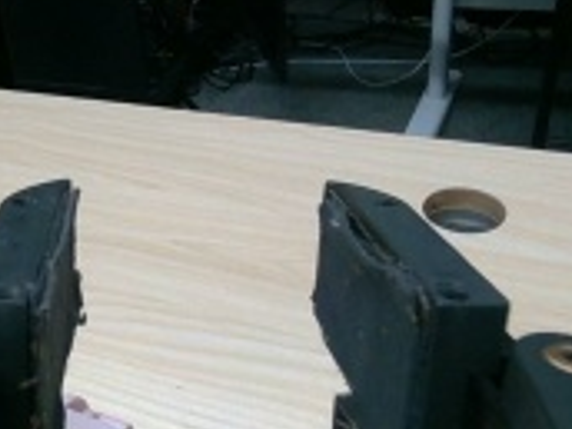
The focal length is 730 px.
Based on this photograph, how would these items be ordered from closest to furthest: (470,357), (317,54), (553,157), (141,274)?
(470,357) < (141,274) < (553,157) < (317,54)

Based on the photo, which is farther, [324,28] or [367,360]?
[324,28]

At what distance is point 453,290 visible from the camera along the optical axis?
0.257ft

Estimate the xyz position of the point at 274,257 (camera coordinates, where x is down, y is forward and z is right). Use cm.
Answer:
(2.7, 46.4, -0.9)

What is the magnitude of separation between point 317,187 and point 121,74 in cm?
126.7

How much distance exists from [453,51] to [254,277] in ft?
5.24

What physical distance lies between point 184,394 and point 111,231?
155 millimetres

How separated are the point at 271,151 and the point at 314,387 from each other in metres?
0.23

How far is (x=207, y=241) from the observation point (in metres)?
0.48

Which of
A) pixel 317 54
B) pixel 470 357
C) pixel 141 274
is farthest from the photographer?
pixel 317 54

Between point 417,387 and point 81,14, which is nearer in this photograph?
point 417,387

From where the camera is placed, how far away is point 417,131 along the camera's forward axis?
1.73m

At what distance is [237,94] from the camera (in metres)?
1.97

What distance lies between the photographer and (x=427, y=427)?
0.258 feet

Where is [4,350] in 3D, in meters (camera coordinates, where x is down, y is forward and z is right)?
(0.014, 0.069, -0.028)

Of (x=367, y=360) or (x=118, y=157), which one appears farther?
(x=118, y=157)

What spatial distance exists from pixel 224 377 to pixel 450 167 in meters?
0.24

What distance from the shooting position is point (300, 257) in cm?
46.4

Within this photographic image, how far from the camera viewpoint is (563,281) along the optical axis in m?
0.45

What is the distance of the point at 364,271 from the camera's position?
0.09 meters

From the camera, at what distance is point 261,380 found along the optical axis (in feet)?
1.27

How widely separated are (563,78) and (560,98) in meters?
0.11

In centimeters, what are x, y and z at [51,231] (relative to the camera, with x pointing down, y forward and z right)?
(0.2, 8.4, -2.8)
